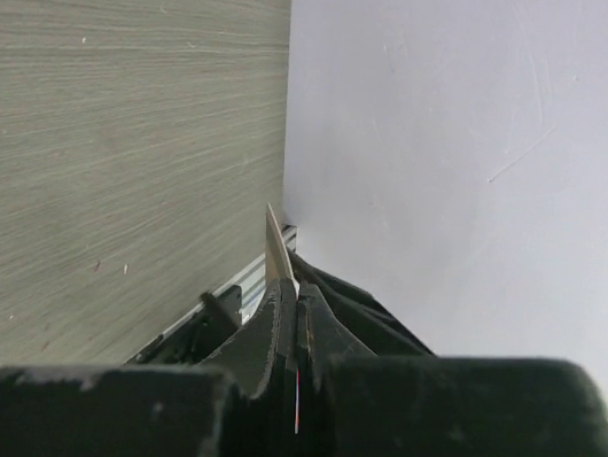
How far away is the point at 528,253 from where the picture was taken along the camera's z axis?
64.9 cm

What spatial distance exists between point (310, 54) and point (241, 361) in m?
0.661

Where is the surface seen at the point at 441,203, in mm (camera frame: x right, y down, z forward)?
(204, -37, 671)

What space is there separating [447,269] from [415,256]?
0.172 feet

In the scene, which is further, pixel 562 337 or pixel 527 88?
pixel 562 337

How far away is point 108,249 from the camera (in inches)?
15.21

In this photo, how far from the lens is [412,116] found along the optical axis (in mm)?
646

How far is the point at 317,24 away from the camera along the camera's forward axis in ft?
2.154

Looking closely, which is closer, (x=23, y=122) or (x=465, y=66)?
(x=23, y=122)

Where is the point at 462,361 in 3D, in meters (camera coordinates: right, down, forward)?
(0.012, 0.010, 0.034)

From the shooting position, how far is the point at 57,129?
0.318m

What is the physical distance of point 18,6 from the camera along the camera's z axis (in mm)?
276

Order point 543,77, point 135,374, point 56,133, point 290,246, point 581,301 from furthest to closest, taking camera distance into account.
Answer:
point 290,246 → point 581,301 → point 543,77 → point 56,133 → point 135,374

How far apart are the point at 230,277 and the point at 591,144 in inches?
19.81

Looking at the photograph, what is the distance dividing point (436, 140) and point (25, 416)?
66.3 cm

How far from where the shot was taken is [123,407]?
0.104ft

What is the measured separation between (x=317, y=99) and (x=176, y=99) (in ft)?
0.987

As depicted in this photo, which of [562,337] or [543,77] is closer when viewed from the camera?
[543,77]

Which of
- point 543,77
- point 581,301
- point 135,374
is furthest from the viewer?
point 581,301

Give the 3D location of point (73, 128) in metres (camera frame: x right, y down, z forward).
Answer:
(-0.169, -0.074, 0.330)

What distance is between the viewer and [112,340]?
1.353ft

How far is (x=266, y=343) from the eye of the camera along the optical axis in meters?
0.088

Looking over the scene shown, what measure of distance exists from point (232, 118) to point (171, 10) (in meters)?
0.153
